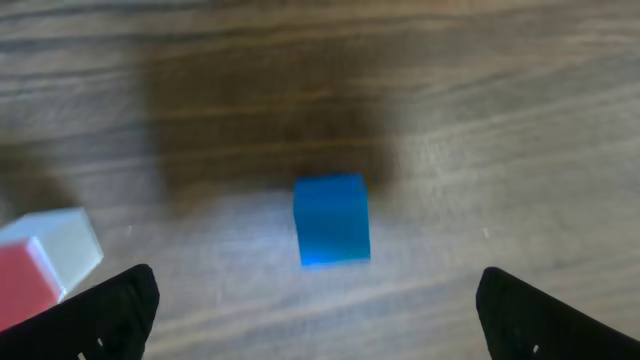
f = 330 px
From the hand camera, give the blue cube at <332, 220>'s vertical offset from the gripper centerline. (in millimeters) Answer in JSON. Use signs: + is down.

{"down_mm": -9}

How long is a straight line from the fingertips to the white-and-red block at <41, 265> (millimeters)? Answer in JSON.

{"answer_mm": 102}

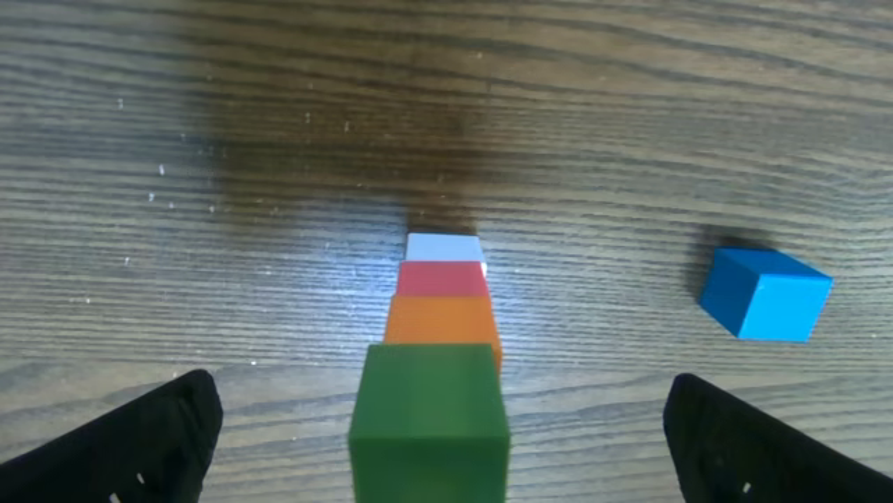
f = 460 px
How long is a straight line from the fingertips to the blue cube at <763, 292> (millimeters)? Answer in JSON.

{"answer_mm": 122}

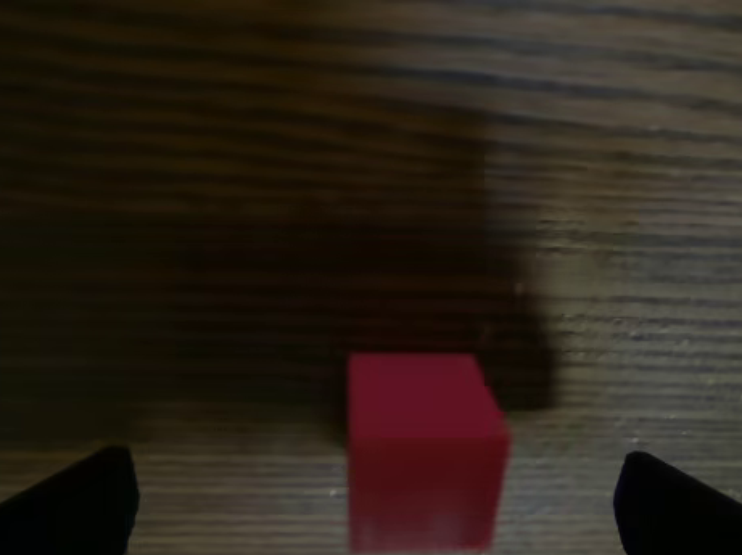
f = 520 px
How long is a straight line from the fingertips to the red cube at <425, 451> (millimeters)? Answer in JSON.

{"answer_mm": 19}

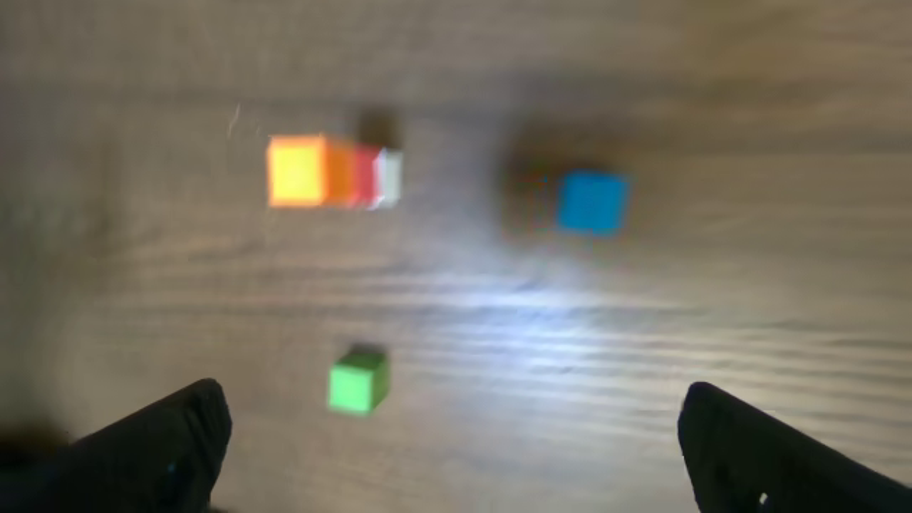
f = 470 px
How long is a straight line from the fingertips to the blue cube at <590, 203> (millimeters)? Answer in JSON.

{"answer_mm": 140}

